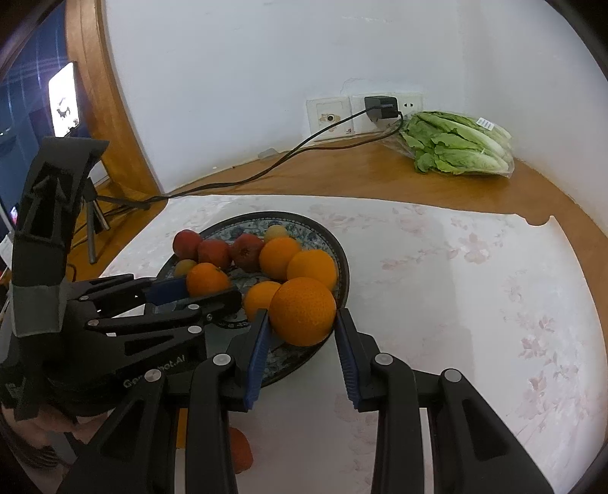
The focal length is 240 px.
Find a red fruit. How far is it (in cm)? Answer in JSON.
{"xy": [246, 249], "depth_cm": 18.1}
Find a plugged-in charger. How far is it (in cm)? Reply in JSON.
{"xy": [380, 107], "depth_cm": 33.4}
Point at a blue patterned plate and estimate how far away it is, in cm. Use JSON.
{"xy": [285, 357], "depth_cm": 13.2}
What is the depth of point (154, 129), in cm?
32.8
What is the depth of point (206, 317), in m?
0.132
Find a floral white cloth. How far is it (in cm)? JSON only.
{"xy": [484, 295], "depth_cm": 14.0}
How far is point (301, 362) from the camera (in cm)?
12.1
